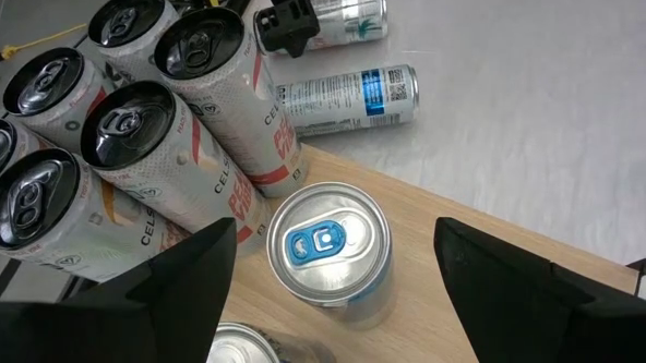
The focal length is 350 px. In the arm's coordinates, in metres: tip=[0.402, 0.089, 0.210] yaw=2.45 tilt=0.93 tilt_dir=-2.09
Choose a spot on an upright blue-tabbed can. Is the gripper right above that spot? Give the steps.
Upright blue-tabbed can: at (329, 255)
Where the gripper would land: (346, 264)
Gap right in the picture ≈ -0.007 m
Gap up in the picture ≈ 0.004 m
Picture right, in the arm's axes = (cos(yaw), sin(yaw)) = (cos(2.45), sin(2.45)) = (-0.770, 0.638)
Picture up, in the arm's axes = (-sin(yaw), cos(yaw)) = (-0.638, -0.770)
Move = gap right × picture right + gap up × picture up = -0.007 × (-0.770, 0.638) + 0.004 × (-0.638, -0.770) = (0.003, -0.008) m
Target = tip + move = (0.402, 0.089) + (0.003, -0.008) = (0.405, 0.081) m
Length of the move = √(0.003² + (-0.008)²) = 0.009 m
Lined up (within 0.02 m)? 0.009 < 0.02, so yes
